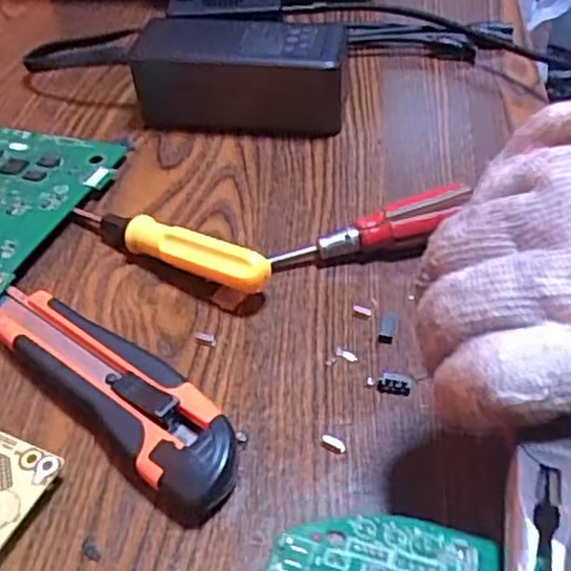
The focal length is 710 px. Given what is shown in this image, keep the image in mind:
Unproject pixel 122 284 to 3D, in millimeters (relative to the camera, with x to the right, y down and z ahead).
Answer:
(-83, 0, 366)

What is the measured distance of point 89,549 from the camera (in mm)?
269

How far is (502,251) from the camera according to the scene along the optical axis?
20.3 cm

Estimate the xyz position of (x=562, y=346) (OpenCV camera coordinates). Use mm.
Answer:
(72, 16, 183)

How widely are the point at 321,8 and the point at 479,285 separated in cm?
37.1

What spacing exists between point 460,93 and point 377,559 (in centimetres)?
37.5

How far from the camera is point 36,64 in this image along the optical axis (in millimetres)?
485

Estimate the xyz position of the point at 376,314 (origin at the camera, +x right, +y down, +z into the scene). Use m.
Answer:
(0.044, 0.014, 0.339)

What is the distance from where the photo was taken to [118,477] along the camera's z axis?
289 mm

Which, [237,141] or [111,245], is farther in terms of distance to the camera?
[237,141]

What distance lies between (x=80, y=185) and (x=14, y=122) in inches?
4.39

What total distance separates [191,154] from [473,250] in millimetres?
265

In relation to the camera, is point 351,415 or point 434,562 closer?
point 434,562

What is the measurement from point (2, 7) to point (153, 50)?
24.2cm

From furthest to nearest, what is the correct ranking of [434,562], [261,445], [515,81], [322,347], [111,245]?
1. [515,81]
2. [111,245]
3. [322,347]
4. [261,445]
5. [434,562]

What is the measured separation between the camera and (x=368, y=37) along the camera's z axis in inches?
20.15

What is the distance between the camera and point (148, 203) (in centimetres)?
41.6

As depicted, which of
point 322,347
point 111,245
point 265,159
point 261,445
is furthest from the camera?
point 265,159

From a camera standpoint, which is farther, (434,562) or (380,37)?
(380,37)

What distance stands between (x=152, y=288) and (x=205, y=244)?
38 millimetres

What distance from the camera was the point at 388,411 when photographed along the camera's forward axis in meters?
0.303

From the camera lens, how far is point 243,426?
30.2 cm

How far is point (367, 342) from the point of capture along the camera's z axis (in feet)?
1.081
